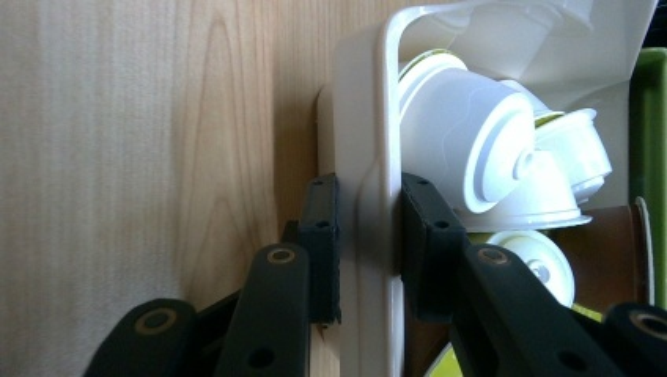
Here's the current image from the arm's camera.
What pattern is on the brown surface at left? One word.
Woodgrain
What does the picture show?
A black gripper holds the edge of a white container with small white capsule-like cups inside, over a wooden surface.
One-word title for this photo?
Grasp
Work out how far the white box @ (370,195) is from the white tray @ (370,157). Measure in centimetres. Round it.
1 centimeter
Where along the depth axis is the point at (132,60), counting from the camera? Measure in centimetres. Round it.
9 centimeters
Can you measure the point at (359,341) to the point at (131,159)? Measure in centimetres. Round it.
8 centimeters
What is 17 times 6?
17 times 6 is 102.
